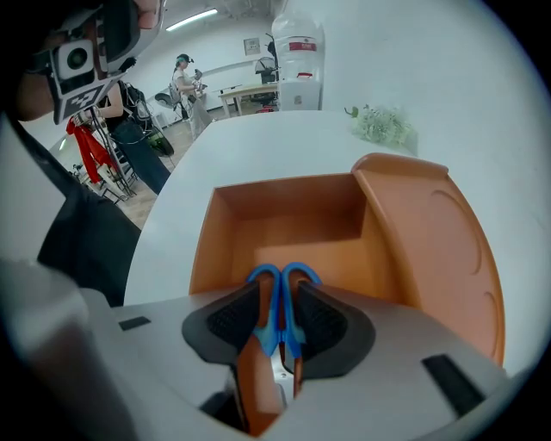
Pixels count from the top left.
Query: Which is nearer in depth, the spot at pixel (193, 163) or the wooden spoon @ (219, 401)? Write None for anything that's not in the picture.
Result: None
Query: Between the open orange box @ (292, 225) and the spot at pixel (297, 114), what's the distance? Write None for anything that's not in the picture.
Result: Somewhere around 39.5 centimeters.
